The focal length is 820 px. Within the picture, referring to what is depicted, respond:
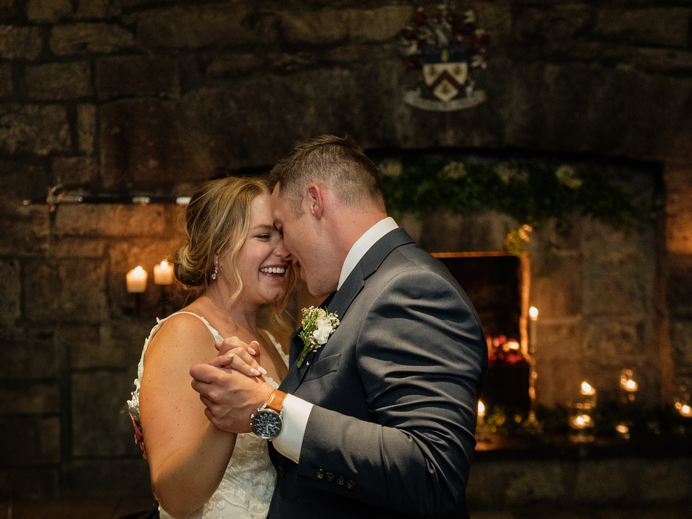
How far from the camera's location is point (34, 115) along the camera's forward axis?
448 centimetres

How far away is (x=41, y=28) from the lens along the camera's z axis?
446cm

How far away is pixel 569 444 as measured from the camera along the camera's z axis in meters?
4.47

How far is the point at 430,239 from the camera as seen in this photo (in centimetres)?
500

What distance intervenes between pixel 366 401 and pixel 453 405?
21cm

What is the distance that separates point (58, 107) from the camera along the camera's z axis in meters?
4.49

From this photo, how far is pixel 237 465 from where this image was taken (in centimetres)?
197

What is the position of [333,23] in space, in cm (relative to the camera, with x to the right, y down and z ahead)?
(-7, -131, 454)

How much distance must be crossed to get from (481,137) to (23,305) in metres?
2.76

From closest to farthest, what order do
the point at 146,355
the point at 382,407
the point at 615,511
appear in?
the point at 382,407
the point at 146,355
the point at 615,511

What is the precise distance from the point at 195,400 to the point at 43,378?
3.08 metres

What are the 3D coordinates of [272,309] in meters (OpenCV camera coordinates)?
(-0.22, 0.15, 2.46)

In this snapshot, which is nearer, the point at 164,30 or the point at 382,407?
the point at 382,407

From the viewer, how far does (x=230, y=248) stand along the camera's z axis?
2.08m

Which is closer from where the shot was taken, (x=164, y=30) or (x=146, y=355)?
(x=146, y=355)

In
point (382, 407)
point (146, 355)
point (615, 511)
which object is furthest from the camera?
point (615, 511)

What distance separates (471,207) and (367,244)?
3.29 m

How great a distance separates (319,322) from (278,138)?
3.06m

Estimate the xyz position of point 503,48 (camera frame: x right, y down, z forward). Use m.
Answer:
(0.86, -1.17, 4.60)

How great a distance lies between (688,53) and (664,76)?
0.18 meters

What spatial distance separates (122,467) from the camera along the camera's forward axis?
4588 mm

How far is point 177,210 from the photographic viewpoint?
15.1 feet

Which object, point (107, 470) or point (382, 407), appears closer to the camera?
point (382, 407)
